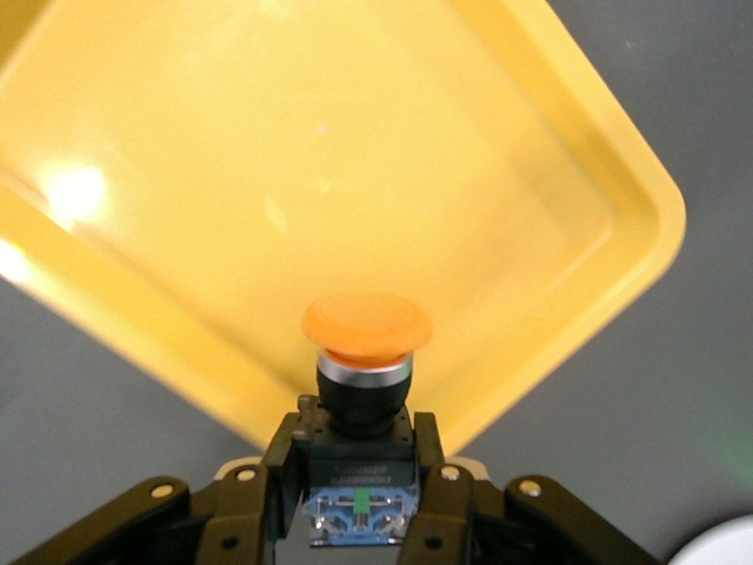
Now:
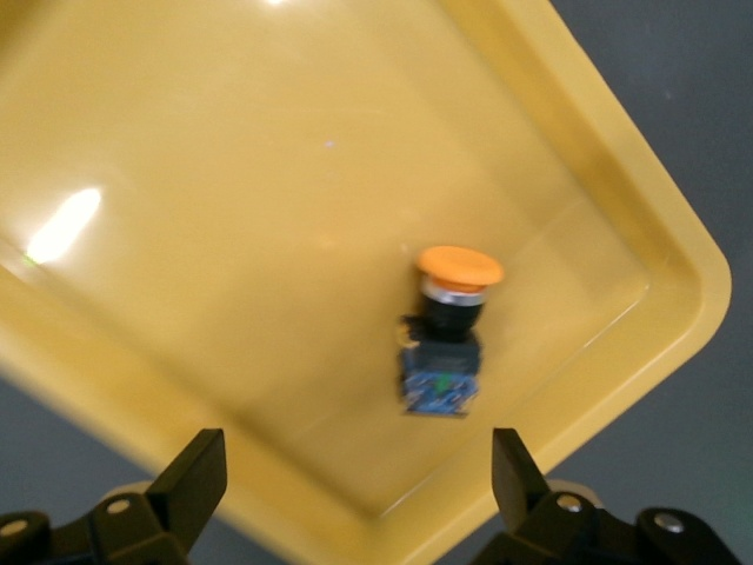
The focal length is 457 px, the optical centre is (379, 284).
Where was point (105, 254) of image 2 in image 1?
[116, 203]
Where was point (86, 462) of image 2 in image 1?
[105, 400]
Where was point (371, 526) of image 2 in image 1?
hidden
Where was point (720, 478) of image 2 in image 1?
[687, 406]
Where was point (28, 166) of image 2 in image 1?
[43, 121]
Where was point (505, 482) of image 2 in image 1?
on the gripper
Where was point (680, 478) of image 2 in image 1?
[651, 407]
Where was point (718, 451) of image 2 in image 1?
[684, 380]
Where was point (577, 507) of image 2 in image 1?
on the gripper
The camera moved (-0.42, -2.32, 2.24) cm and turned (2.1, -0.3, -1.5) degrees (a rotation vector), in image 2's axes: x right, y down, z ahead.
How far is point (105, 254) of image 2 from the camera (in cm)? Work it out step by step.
Match in image 1: (116, 203)
Lens distortion: small
With the camera's turn undone = (116, 203) rotated by (-2.1, 0.3, 1.5) degrees = (123, 214)
Disparity in y = 214 − 254 = -40 px
Pixels from centre = 214 − 284 = -70 px
Depth = (focal length × move down − pixels from centre × move ahead) ÷ disparity = (457 × (-2.32) − (-70) × 2.24) ÷ (-40) = (-1060.24 − (-156.8)) ÷ (-40) = -903.44 ÷ (-40) = 22.6 cm
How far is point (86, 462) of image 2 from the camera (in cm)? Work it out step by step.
Match in image 1: (105, 400)
Lens distortion: small
With the camera's turn undone = (105, 400) rotated by (-2.1, 0.3, 1.5) degrees = (102, 410)
Disparity in y = 410 − 462 = -52 px
Pixels from centre = 410 − 284 = 126 px
Depth = (focal length × move down − pixels from centre × move ahead) ÷ disparity = (457 × (-2.32) − 126 × 2.24) ÷ (-52) = (-1060.24 − 282.24) ÷ (-52) = -1342.48 ÷ (-52) = 25.8 cm
